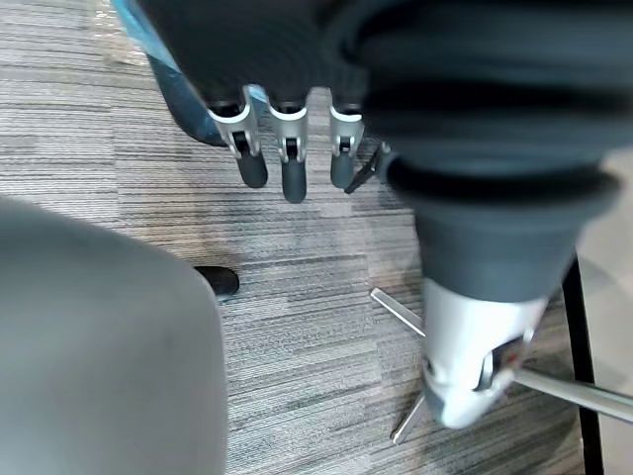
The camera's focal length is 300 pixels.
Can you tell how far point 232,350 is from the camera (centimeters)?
55.8 cm

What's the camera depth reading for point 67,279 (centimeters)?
10.2 cm

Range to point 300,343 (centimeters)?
60.5 cm

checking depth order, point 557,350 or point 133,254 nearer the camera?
point 133,254

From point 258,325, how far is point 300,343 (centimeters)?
9.4 cm

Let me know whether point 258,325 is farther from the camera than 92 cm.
no

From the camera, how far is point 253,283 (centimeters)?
58.3 cm

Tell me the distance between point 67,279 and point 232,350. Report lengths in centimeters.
49.8 cm

